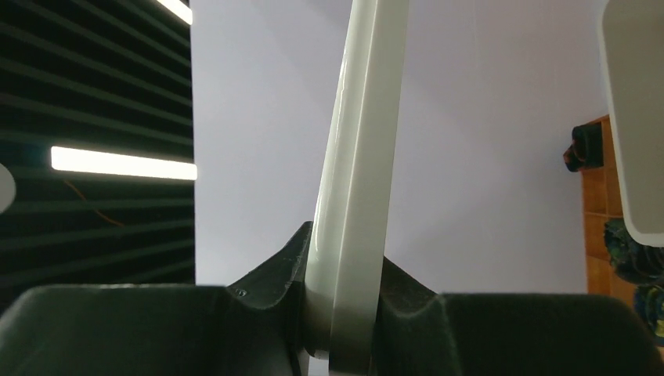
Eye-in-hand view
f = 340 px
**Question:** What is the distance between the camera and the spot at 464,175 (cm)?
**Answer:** About 71.8 centimetres

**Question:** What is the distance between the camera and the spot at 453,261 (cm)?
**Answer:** About 72.2 centimetres

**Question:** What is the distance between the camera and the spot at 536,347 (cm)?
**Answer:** About 3.0 centimetres

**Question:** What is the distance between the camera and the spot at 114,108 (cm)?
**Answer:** About 194.9 centimetres

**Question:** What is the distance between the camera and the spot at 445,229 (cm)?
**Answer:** About 72.7 centimetres

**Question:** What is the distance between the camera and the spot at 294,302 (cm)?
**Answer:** About 7.8 centimetres

